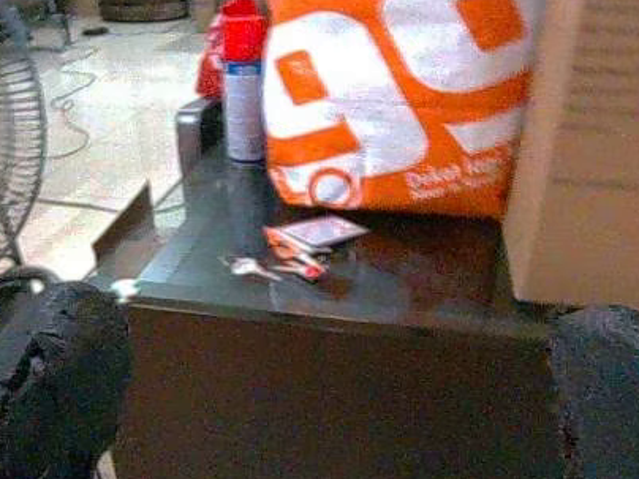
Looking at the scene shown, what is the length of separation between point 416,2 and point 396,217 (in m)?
0.229

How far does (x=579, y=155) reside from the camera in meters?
0.513

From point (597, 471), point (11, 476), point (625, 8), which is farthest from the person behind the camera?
point (625, 8)

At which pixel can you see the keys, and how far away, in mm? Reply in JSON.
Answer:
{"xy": [244, 266], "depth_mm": 635}

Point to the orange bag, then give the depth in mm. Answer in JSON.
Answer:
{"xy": [410, 51], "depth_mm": 639}

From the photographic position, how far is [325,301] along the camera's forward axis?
583 mm

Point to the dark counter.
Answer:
[388, 414]

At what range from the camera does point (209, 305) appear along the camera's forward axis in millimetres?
579

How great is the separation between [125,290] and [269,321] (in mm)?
144

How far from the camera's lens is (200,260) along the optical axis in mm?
649

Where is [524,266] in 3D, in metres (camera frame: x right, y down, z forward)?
(0.180, 0.024, 0.573)

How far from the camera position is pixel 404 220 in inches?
28.50

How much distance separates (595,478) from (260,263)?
56.3 centimetres

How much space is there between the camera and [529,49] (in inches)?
24.86

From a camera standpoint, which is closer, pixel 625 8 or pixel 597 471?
pixel 597 471

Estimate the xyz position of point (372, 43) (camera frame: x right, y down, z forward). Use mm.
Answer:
(52, -194, 648)

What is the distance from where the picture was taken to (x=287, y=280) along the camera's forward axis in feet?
2.005

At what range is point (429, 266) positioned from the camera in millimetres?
638

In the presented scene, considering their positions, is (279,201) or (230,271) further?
(279,201)

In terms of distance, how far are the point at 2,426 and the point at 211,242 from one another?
0.623m
